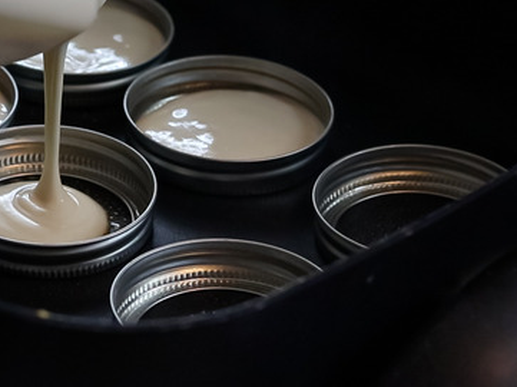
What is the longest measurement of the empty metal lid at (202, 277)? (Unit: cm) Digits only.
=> 8.4
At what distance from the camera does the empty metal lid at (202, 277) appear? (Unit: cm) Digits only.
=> 83.1
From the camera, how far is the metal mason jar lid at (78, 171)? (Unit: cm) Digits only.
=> 89.1
